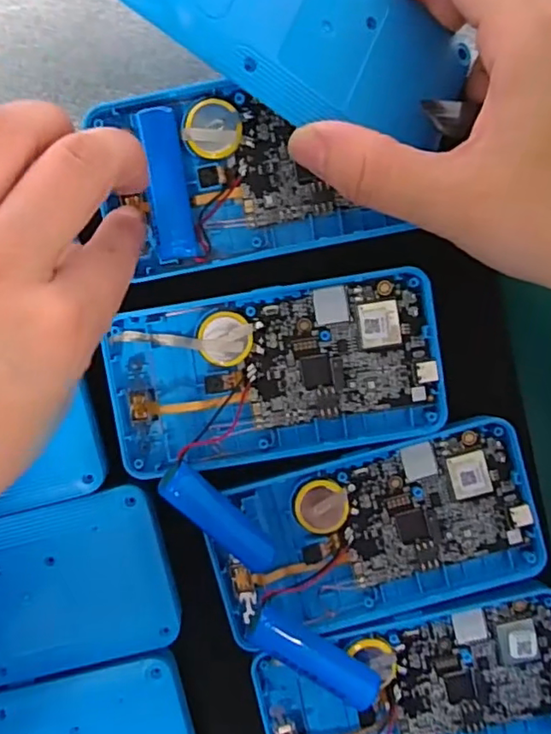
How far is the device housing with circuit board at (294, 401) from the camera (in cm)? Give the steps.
Edge pixels: (109, 397), (439, 345)
True size: about 12.5 cm
Size in pixels = sqrt((439 - 109)^2 + (397 - 345)^2) = 334 px
Focal length: about 580 px
Depth = focal length * true size / size in pixels = 580 * 12.5 / 334 = 21.7 cm
